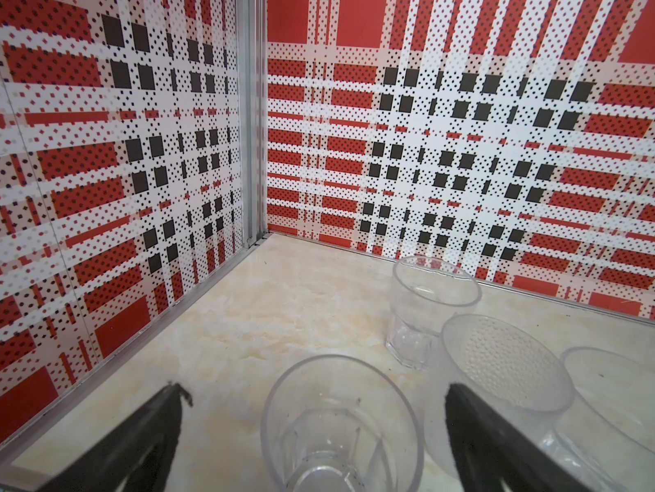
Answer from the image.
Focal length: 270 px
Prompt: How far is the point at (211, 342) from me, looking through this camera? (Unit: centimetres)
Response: Approximately 29.6cm

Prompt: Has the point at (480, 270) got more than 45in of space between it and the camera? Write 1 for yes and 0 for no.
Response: 0

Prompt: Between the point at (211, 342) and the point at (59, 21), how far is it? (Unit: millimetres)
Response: Approximately 294mm

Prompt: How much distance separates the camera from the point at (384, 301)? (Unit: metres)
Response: Approximately 0.395m

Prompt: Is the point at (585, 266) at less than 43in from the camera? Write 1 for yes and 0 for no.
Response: 1

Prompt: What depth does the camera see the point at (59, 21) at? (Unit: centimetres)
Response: Approximately 20.7cm

